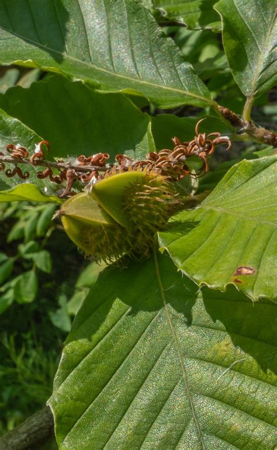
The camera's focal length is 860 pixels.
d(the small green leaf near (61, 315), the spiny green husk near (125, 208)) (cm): 15.4
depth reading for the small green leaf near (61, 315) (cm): 30.2
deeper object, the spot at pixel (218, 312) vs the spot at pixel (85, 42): spot at pixel (85, 42)
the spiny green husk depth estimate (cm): 15.5
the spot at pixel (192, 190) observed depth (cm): 16.9
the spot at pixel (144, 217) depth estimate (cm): 15.6
